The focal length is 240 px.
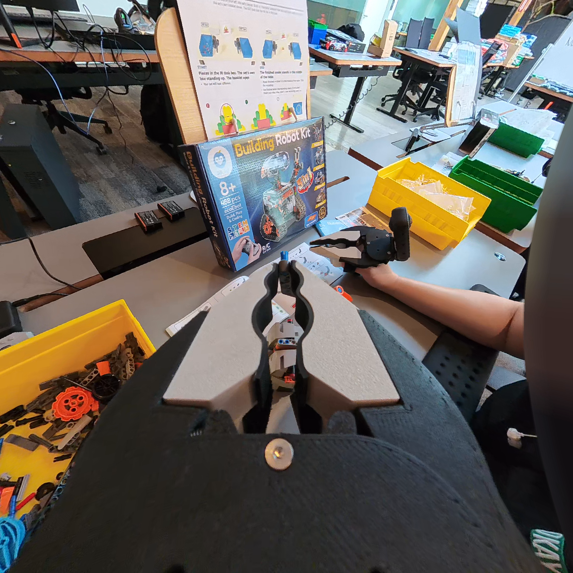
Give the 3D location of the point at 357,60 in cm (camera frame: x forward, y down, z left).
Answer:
(217.1, -204.1, -63.7)

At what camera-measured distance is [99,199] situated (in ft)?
5.129

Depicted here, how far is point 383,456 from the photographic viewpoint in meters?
0.050

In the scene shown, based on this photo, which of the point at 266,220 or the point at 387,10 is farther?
the point at 387,10

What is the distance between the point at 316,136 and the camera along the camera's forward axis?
0.521 meters

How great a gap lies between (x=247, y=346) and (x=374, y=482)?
0.159 feet

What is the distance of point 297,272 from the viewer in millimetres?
121

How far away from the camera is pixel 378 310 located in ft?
1.681

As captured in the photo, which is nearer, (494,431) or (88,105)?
(494,431)

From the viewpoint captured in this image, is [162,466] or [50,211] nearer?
[162,466]

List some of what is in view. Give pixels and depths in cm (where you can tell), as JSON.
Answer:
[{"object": "blue pin", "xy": [284, 255]}, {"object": "grey partly built model", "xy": [283, 336], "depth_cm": 31.0}, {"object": "kit box", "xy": [263, 192], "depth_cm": 46.4}, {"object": "small dark beam", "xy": [284, 277], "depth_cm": 14.1}]

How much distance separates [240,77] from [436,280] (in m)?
0.607

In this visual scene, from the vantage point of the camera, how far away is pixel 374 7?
14.651ft

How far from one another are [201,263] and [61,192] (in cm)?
133.8

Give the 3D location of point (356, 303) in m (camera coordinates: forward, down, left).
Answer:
(0.514, 0.035, -0.150)

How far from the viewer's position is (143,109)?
1.979 meters

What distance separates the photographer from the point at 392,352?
77 millimetres

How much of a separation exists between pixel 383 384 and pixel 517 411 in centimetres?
43.2
